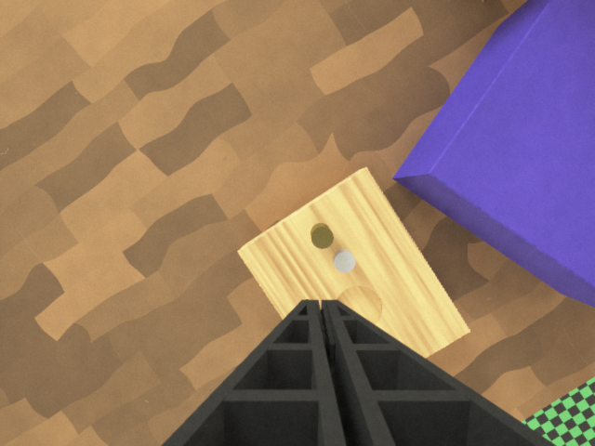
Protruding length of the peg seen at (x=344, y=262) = 1 cm
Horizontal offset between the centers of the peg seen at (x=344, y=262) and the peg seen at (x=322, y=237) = 2 cm
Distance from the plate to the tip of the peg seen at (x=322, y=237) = 2 cm
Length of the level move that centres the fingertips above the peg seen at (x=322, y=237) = 2 cm
